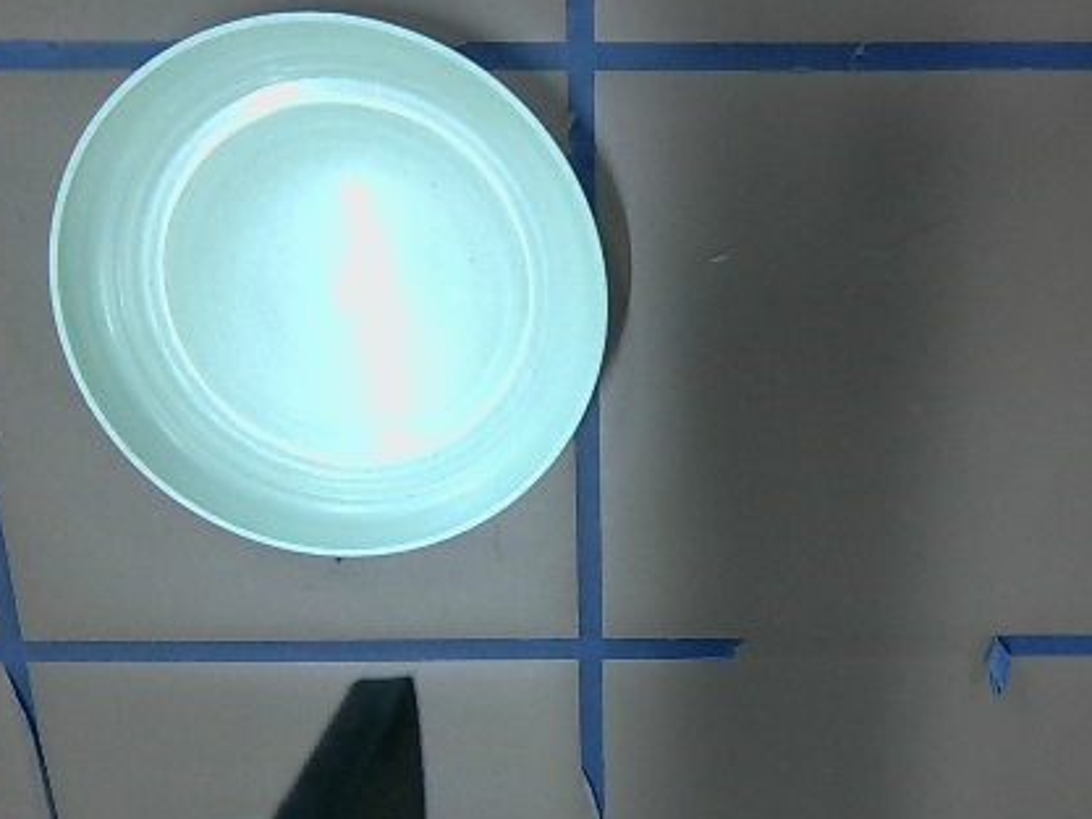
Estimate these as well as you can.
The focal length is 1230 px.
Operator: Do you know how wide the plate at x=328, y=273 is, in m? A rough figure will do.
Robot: 0.20m wide.
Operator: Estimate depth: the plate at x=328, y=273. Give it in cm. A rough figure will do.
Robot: 45cm, roughly.
